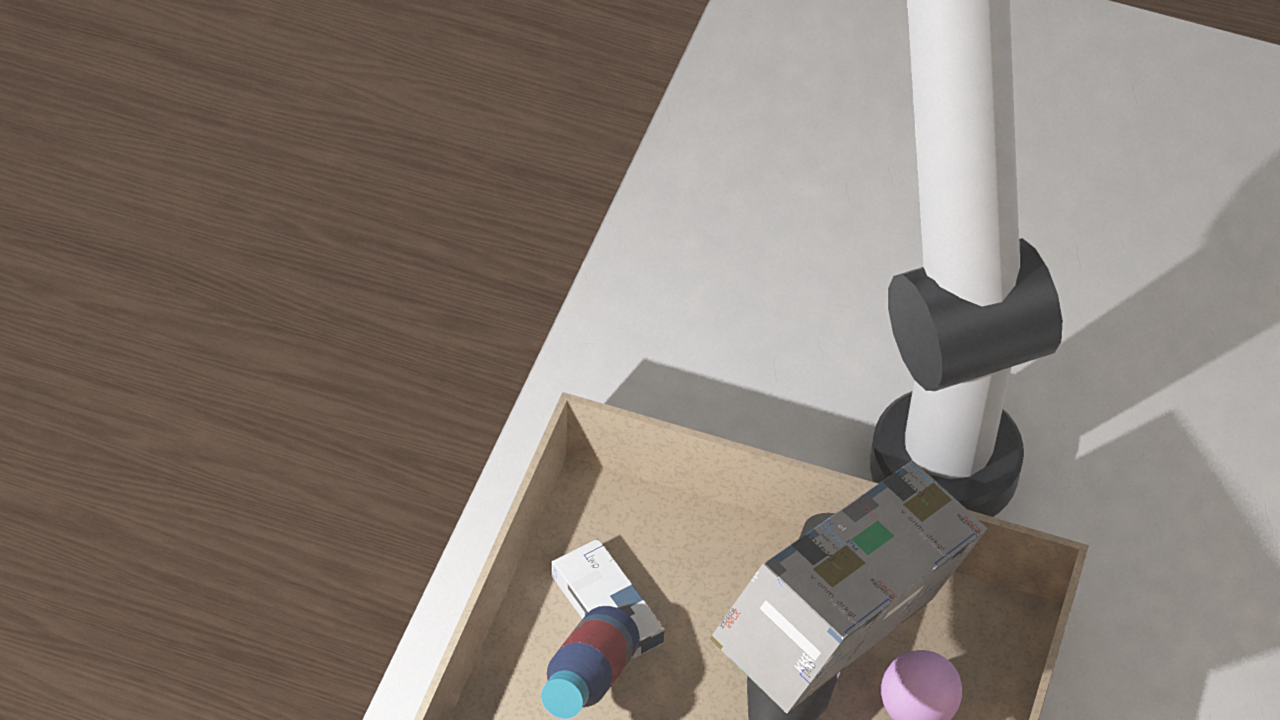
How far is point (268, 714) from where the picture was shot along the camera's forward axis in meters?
2.920

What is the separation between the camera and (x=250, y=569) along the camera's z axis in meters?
3.031

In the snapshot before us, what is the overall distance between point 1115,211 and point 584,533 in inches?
21.34

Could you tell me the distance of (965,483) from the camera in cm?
203.9

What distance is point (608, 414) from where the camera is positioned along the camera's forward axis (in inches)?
79.68

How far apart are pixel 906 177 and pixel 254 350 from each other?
117.1 cm

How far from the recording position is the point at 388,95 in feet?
11.384

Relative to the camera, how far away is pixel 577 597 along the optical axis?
1.984 m

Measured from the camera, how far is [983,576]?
2.022 metres

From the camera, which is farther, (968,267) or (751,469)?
(751,469)

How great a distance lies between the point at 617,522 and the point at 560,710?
0.729 ft

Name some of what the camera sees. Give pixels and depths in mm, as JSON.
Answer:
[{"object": "box", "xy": [846, 585], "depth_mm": 1801}]

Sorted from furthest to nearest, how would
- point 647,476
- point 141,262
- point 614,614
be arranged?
point 141,262 > point 647,476 > point 614,614

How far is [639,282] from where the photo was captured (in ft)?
7.196

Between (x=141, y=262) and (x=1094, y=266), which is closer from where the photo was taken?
(x=1094, y=266)

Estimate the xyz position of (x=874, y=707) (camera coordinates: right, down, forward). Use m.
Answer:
(0.167, 0.248, 1.957)

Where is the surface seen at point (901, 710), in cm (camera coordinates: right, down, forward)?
(18.2, 24.4, 191.4)

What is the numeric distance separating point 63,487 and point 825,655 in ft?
5.007
